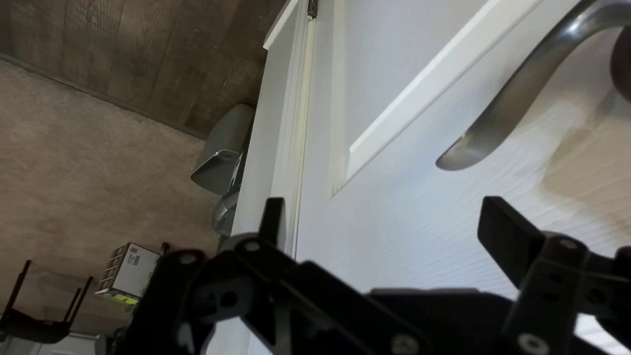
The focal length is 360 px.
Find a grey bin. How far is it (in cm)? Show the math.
Pixel: (213, 170)
Edge pixels: (206, 189), (238, 104)
Size in the image = sqrt((238 - 206)**2 + (189 - 104)**2) = 91 px
True size ~ 34.4 cm
Distance = focal length * true size / size in the image = 360 * 34.4 / 91 = 136.1 cm
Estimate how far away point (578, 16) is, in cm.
13.5
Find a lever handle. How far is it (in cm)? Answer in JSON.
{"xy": [597, 15], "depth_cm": 13.1}
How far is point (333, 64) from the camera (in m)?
0.566
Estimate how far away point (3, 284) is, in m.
3.191
